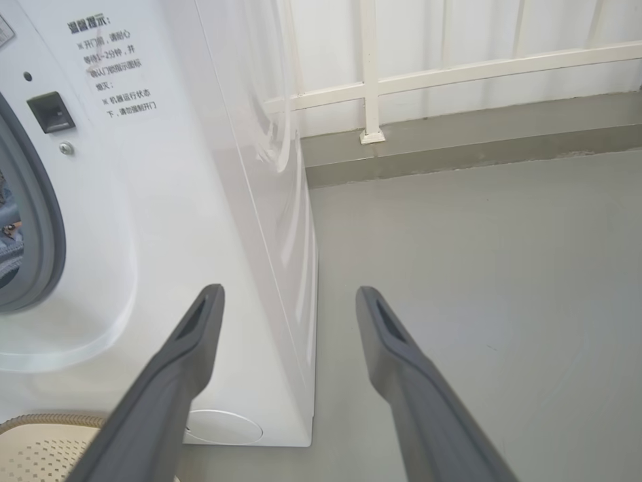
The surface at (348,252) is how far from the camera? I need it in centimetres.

Roughly 75.6 centimetres.

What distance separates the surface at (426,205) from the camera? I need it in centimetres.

Roughly 85.4 centimetres from the viewpoint.

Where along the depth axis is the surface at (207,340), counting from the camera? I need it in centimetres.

It's 7.9 centimetres away.

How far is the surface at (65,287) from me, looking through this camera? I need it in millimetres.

I'd say 274 millimetres.

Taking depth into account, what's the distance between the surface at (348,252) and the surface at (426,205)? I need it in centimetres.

Roughly 24.9 centimetres in a straight line.

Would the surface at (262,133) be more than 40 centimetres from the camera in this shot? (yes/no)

no

